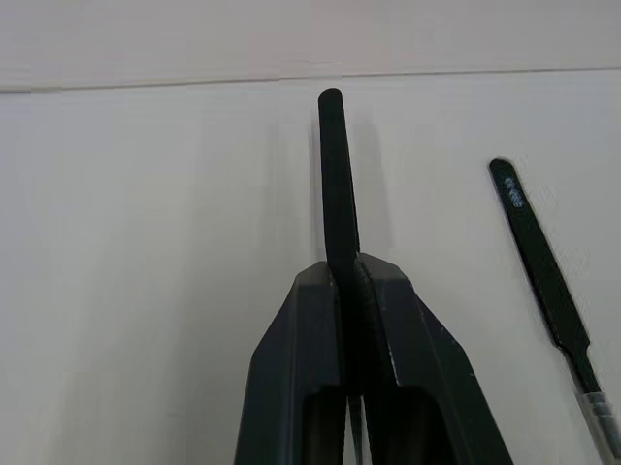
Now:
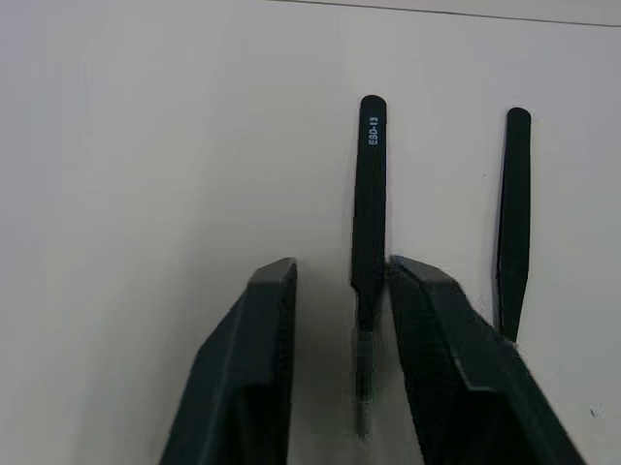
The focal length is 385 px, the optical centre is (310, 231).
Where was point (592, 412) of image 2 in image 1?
out of view
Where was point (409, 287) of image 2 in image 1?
on the gripper
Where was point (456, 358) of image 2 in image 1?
on the gripper
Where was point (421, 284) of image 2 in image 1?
on the gripper
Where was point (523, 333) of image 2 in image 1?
out of view
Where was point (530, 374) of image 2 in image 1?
on the gripper
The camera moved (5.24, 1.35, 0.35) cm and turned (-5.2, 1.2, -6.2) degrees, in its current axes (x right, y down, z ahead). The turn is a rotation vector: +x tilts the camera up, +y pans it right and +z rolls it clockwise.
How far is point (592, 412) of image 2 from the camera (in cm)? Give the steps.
In image 1: out of view, so can't triangulate
Depth by eye ≈ 9.3 cm
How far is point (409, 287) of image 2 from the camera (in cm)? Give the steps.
In image 1: it moves with the camera, so can't triangulate
Depth by eye ≈ 8.0 cm
